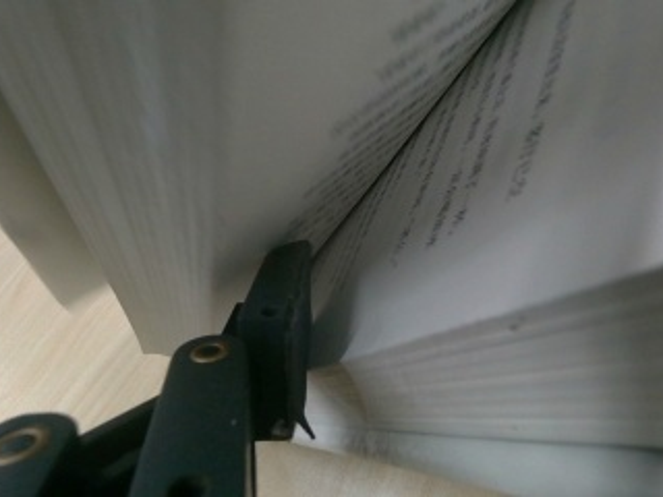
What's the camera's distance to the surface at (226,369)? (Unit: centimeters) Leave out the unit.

6.4

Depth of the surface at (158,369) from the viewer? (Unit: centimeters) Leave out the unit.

22.5

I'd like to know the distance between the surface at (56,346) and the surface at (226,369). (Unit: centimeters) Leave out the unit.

24.6

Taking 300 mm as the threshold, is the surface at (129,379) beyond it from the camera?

No

